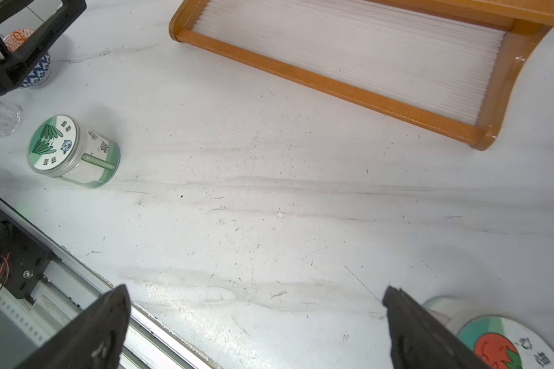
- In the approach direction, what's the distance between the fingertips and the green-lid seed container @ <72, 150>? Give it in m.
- about 0.256 m
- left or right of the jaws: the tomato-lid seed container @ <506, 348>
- right
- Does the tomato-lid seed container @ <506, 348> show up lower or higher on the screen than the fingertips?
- lower
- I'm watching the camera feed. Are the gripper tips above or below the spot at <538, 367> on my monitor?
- above
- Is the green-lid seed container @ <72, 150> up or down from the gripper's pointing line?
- down
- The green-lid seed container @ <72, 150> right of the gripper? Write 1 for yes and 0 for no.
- 0
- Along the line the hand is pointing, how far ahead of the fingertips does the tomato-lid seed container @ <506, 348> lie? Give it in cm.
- about 6.1 cm
